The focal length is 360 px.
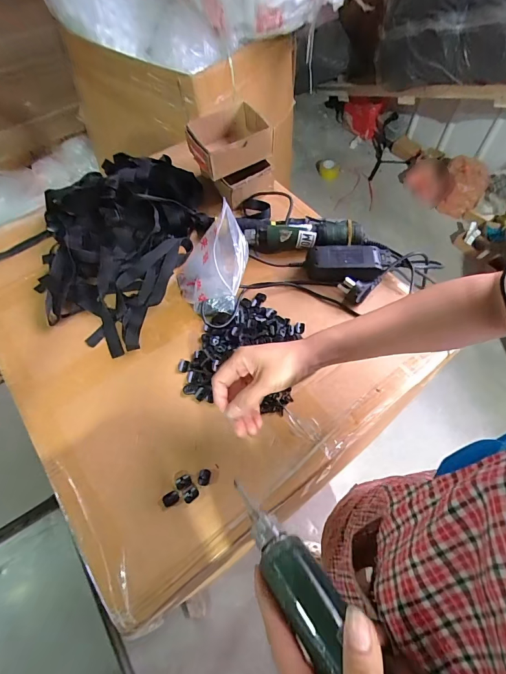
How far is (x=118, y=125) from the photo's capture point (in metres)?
1.239

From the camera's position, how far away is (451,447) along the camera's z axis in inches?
51.60

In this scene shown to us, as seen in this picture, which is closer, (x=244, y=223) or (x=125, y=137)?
(x=244, y=223)

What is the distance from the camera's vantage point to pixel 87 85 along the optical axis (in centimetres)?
123.0

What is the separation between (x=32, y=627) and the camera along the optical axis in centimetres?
49.7

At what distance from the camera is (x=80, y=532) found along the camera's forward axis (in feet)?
1.442

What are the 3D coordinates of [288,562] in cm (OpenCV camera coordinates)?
(2.7, 17.1, 27.5)

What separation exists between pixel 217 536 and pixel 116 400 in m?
0.229

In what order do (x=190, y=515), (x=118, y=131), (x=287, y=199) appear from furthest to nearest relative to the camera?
(x=118, y=131), (x=287, y=199), (x=190, y=515)

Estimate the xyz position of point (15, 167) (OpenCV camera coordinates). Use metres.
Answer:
(-1.148, -0.822, 1.759)

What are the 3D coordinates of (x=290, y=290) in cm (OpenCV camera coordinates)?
(6.3, -8.0, 61.7)

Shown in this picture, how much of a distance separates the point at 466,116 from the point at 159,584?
7.581 feet

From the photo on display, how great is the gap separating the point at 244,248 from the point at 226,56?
37.14 inches

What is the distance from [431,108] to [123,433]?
2.266m

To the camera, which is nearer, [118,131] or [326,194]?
[118,131]

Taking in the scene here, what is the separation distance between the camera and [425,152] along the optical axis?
2.045 metres

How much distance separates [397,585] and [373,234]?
172.7cm

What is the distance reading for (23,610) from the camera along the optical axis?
1.657 ft

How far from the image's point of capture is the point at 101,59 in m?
1.107

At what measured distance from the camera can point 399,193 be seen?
1.935 metres

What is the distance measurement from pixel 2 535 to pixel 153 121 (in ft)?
3.844

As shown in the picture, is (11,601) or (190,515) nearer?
(190,515)

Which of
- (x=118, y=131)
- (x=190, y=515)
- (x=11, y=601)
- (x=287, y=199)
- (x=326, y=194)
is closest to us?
(x=190, y=515)
